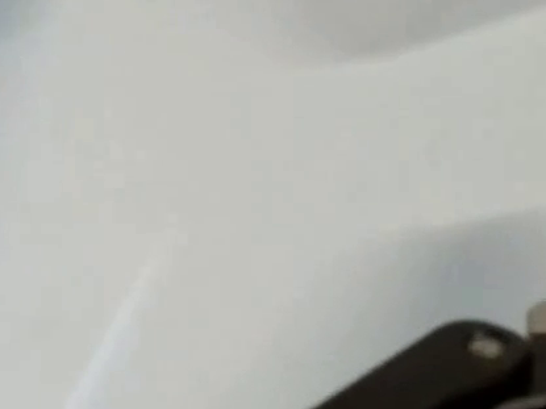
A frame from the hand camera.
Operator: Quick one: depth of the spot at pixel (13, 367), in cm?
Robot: 37.8 centimeters or so.
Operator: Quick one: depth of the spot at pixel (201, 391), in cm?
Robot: 37.0 centimeters or so.
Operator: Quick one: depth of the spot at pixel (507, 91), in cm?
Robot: 30.4 centimeters or so.
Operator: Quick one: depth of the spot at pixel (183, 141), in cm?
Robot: 33.0 centimeters or so.
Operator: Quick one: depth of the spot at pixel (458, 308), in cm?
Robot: 34.4 centimeters or so.
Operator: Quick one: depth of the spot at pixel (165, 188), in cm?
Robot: 33.8 centimeters or so.
